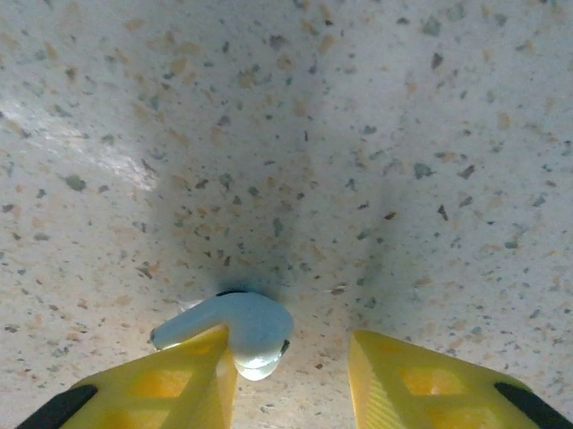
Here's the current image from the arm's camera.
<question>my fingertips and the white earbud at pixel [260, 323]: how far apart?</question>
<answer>Approx. 1.8 cm</answer>
